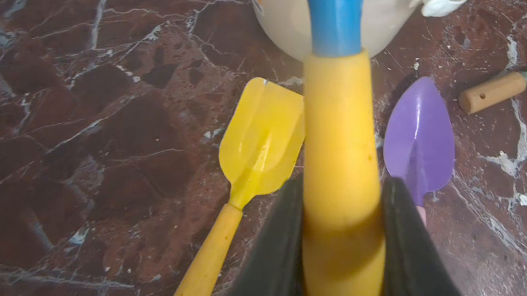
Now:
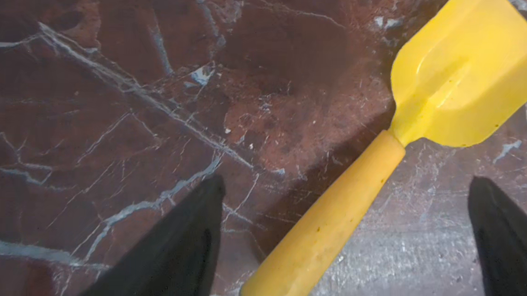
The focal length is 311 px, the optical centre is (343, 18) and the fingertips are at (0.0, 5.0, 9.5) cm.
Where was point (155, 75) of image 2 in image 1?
[38, 256]
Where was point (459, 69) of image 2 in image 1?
[267, 139]
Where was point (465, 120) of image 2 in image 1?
[280, 169]
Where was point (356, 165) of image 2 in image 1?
[207, 239]
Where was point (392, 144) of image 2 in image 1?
[230, 210]
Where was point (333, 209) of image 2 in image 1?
[191, 275]
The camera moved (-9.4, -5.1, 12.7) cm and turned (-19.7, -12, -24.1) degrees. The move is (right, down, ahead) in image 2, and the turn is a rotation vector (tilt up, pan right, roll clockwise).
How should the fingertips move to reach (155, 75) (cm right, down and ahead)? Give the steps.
In image 1: (38, 256)
Lens distortion: small, but non-square pixels can throw off triangulation
Depth by eye ≈ 17.5 cm
Right of the camera ≈ -10.6 cm
Down from the camera ≈ 3.0 cm
From the fingertips = (right, down, depth) − fingertips = (-10.6, 3.0, 17.5) − (0.0, 5.0, 9.5) = (-10.6, -2.0, 8.0) cm
If I closed now, would that point be between the fingertips? no
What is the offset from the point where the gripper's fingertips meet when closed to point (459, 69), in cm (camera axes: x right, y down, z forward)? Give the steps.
In image 1: (267, 139)
Lens distortion: small
Corrected for the turn = (267, 139) rotated by (19.7, 12, 24.1) degrees = (317, 3)
Shift in x = 317 − 459 = -142 px
Pixels from centre = 317 − 343 = -26 px
Depth = (focal length × move right − pixels from centre × move ahead) ÷ shift = (311 × (-9.4) − (-26) × 12.7) ÷ (-142) = (-2923.4 − (-330.2)) ÷ (-142) = -2593.2 ÷ (-142) = 18.3 cm
Right of the camera ≈ 6.8 cm
Down from the camera ≈ 2.8 cm
From the fingertips = (right, down, depth) − fingertips = (6.8, 2.8, 18.3) − (0.0, 5.0, 9.5) = (6.8, -2.2, 8.8) cm
If I closed now, would that point be between the fingertips? no
